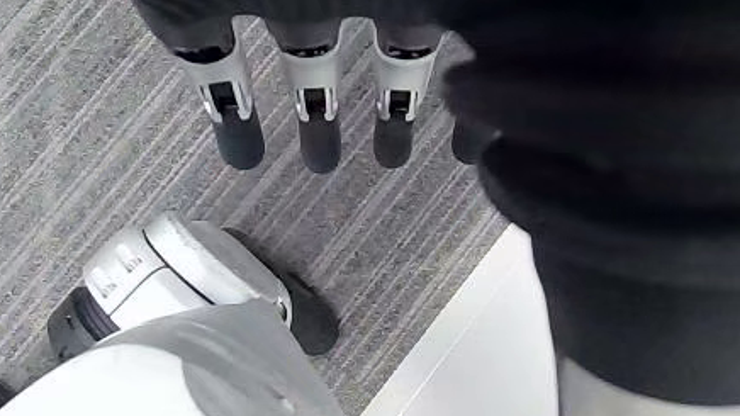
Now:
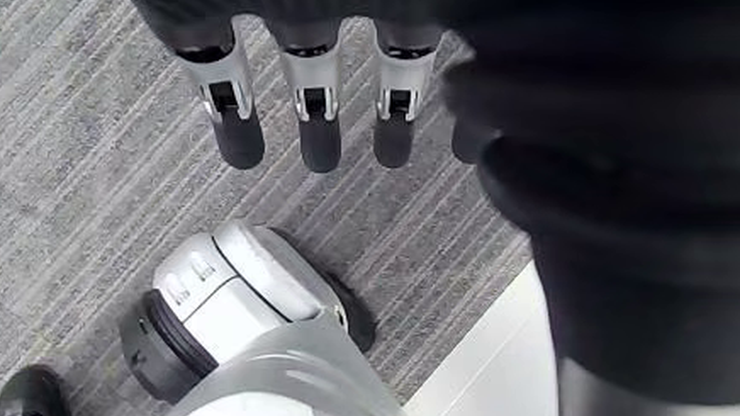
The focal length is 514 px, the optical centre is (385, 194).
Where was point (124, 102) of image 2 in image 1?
[71, 108]
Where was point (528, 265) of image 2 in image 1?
[489, 256]
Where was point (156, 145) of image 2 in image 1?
[106, 149]
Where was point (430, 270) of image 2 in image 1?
[390, 264]
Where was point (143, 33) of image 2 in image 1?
[88, 36]
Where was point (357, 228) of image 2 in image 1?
[315, 225]
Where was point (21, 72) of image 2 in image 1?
out of view
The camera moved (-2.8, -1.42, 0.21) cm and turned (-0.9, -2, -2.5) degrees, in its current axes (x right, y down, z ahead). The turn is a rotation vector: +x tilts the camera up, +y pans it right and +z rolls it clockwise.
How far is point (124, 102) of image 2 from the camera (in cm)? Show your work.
Match in image 1: (71, 108)
Lens distortion: small
With the camera's turn undone = (71, 108) rotated by (0.9, 2, 2.5) degrees = (98, 88)
Parallax in x = 98 - 124 = -26 px
Pixels from centre = 98 - 385 = -287 px
Depth = (focal length · move right - pixels from centre · move ahead) / parallax = (514 · (-2.8) - (-287) · 0.21) / (-26) = (-1439.2 - (-60.27)) / (-26) = -1378.93 / (-26) = 53.0 cm
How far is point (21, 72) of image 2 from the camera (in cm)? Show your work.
Match in image 1: out of view, so can't triangulate
Estimated depth ≈ 51.1 cm
